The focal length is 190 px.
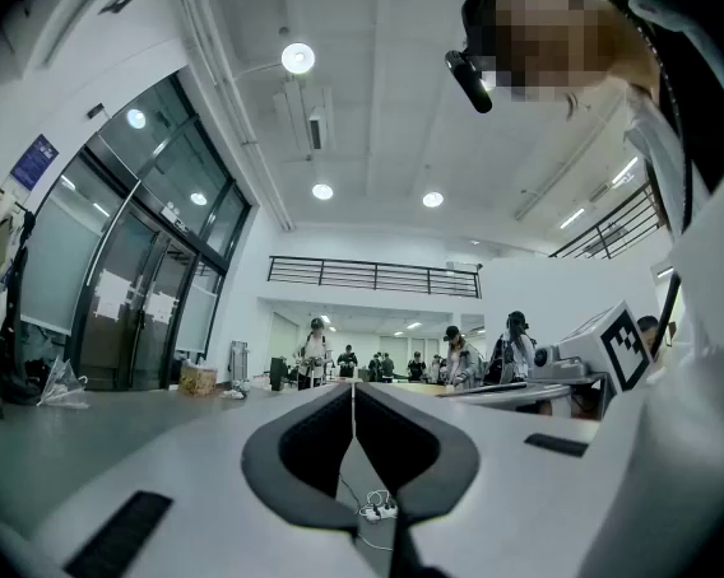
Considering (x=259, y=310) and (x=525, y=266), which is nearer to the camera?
(x=525, y=266)

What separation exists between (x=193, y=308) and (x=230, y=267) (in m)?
1.29

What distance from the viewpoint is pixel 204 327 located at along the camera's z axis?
321.8 cm

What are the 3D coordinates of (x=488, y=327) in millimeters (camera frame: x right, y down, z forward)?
(3238, 985, 4394)

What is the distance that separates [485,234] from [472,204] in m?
1.06

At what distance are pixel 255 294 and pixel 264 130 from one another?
4.09 metres

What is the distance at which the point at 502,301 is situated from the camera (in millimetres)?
4071

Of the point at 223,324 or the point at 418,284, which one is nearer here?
the point at 223,324

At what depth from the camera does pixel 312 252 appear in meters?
5.44

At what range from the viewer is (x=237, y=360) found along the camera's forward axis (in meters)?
3.76

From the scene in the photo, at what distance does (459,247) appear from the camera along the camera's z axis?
6.42 meters

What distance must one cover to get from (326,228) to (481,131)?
16.168 feet

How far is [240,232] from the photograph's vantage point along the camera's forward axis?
4.16 metres

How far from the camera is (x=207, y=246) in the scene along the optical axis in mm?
3073

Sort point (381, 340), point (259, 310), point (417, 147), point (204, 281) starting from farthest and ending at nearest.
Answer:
point (381, 340)
point (259, 310)
point (417, 147)
point (204, 281)

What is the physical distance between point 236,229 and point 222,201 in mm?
861

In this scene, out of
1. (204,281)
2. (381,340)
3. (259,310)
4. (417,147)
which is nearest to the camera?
(204,281)

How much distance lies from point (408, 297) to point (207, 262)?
473.8 cm

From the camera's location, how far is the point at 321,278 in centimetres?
512.5

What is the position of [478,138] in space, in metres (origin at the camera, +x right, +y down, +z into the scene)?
(2.833, -3.605, 3.523)

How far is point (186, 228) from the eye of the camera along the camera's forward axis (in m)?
2.49

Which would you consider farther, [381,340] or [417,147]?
[381,340]

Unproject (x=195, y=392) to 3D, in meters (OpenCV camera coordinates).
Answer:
(-2.774, 1.764, 2.341)
